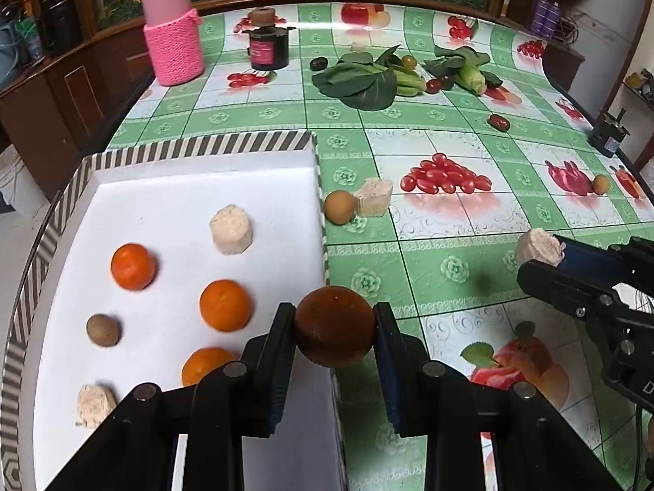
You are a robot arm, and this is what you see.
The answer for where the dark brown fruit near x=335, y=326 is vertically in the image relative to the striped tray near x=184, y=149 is down.
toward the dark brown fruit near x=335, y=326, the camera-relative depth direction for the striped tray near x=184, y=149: closer
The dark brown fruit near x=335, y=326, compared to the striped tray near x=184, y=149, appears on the right side in the image.
